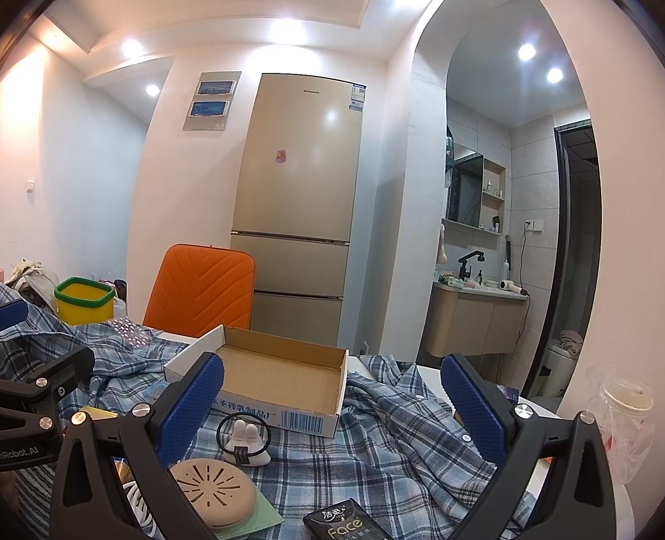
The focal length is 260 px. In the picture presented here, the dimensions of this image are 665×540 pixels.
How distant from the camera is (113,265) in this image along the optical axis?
242.0cm

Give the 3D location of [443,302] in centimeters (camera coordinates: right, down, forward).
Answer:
(61.0, 17.3, 134.4)

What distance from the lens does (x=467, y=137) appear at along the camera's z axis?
1.691 metres

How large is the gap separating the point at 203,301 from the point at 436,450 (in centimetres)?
66.8

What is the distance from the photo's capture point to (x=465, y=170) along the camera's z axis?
1662 mm

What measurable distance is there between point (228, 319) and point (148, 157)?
153.8 centimetres

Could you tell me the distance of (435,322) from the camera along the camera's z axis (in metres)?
1.394

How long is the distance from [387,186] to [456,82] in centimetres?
113.1

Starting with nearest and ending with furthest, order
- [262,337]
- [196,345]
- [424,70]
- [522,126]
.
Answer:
[196,345]
[262,337]
[424,70]
[522,126]

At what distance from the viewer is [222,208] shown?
1.507 metres

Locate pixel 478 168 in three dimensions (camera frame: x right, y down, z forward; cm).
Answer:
(110.3, -78.0, 166.6)

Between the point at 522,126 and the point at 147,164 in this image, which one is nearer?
the point at 147,164

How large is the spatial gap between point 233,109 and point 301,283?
4.239 ft

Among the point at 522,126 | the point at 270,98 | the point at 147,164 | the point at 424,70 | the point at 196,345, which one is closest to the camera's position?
the point at 196,345

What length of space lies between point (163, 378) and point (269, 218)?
0.848 metres

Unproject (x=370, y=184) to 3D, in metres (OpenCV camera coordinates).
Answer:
(0.251, -0.563, 1.644)

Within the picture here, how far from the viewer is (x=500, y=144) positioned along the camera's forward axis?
1742 millimetres

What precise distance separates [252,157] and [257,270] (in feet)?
1.631

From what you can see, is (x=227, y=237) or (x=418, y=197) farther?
(x=227, y=237)

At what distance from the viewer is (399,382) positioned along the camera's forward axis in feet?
1.307

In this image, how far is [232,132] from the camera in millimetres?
1451

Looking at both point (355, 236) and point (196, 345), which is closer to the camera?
point (196, 345)

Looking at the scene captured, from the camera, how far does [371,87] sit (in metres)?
1.548
